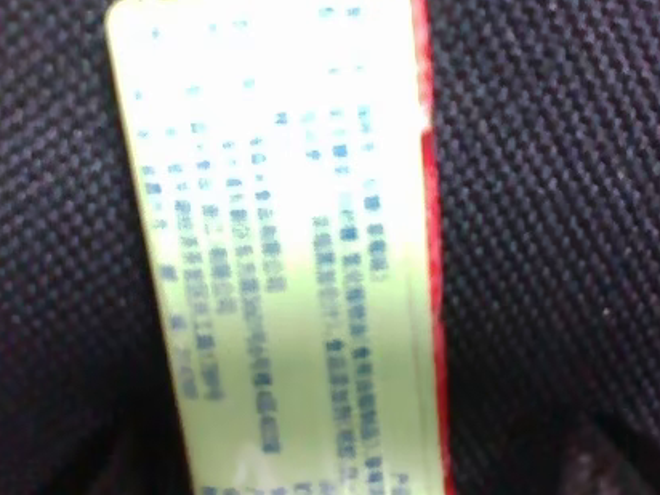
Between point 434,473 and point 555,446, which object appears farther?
point 555,446

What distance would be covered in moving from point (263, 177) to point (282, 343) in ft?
0.06

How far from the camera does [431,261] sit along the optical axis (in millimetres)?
98

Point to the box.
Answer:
[285,261]

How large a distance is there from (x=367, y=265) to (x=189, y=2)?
0.03m

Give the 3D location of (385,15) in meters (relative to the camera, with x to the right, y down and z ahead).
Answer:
(0.005, -0.021, 0.088)

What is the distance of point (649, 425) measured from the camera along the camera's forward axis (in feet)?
0.41

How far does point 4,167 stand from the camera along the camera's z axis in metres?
0.11

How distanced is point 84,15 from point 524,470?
0.258ft

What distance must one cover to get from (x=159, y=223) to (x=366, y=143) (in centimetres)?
2.2

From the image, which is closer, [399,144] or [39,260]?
[399,144]

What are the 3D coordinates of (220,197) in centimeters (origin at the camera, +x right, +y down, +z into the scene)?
(-1.1, -0.5, 9.3)

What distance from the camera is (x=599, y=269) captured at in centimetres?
11.8

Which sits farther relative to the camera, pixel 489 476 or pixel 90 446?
pixel 489 476

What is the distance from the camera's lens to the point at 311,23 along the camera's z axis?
3.46 inches

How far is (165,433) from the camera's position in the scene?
4.79 inches

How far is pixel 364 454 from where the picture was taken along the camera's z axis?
0.341 feet

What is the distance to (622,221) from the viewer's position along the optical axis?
0.12m
